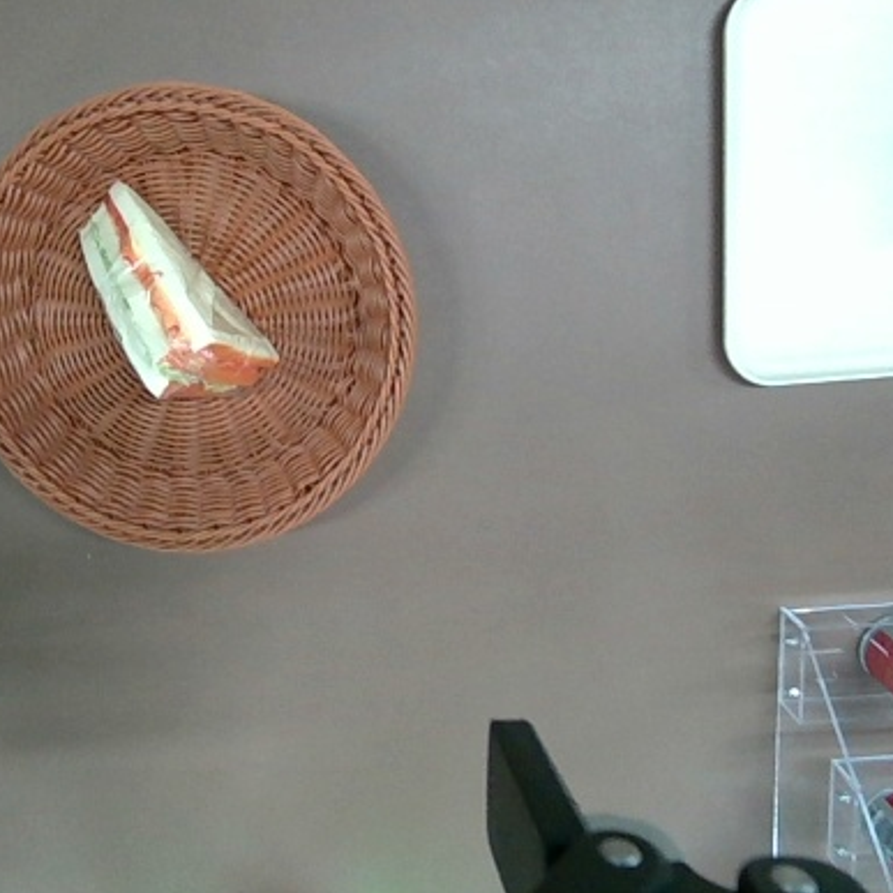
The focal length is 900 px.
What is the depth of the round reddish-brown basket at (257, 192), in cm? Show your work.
True size ≈ 29.0 cm
Edges: (14, 151), (349, 485)
Size in pixels = √((349 − 14)² + (485 − 151)²) = 473 px
Distance = focal length × true size / size in pixels = 900 × 29.0 / 473 = 55.2 cm
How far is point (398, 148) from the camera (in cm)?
59.0
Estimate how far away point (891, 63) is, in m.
0.58
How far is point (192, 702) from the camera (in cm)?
66.7
